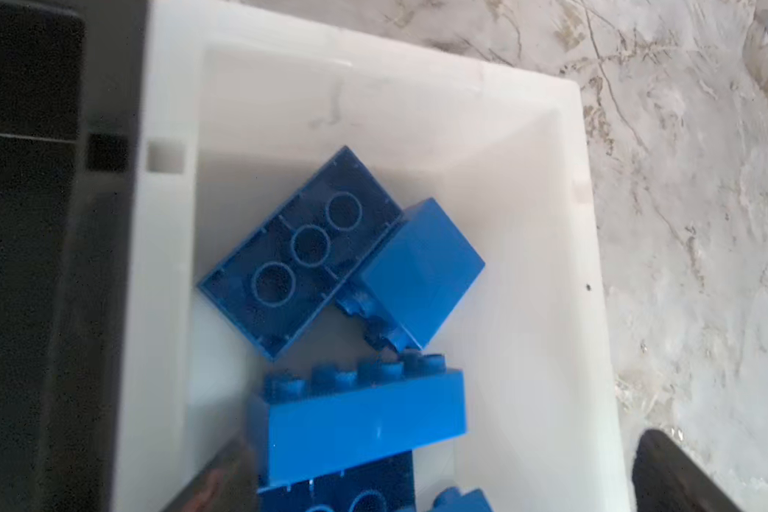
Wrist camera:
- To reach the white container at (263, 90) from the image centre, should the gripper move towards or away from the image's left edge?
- Towards.
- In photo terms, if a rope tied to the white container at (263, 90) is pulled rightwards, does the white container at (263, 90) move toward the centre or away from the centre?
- Toward the centre.
